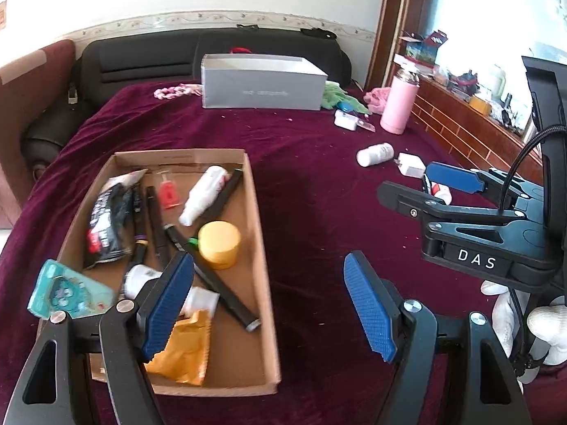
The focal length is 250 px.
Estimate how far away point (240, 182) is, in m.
0.34
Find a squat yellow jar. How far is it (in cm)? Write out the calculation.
Position in the image: (220, 244)
Endpoints: (219, 220), (219, 270)
Apparent size = 270 − 220 = 50 px
Real size ≈ 4.9 cm
Distance from the camera = focal length × real size ÷ apparent size = 250 × 4.9 ÷ 50 = 24.5 cm
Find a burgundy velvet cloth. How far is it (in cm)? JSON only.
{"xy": [306, 200], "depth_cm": 33.7}
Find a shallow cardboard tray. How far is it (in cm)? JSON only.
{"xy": [265, 323], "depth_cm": 18.0}
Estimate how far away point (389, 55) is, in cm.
143.6
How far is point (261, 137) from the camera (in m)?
0.46
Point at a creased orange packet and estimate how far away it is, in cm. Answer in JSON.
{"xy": [183, 352], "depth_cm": 14.9}
